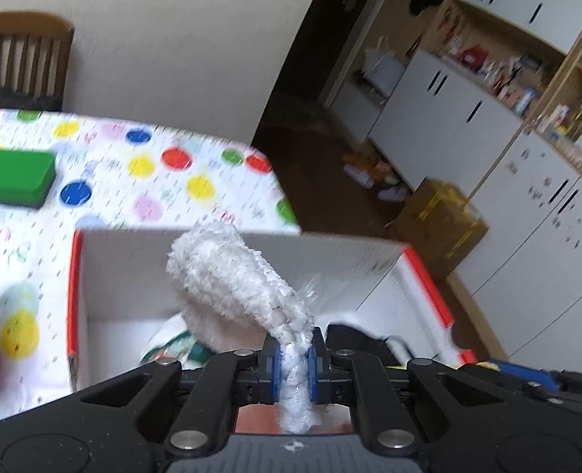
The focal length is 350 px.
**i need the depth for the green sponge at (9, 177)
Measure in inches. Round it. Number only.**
11

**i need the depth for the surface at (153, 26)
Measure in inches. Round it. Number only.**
34

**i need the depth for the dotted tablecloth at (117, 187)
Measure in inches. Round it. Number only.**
14

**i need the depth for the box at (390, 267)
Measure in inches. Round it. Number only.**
13

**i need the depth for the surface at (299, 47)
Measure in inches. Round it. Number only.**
99

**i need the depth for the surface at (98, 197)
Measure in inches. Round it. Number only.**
13

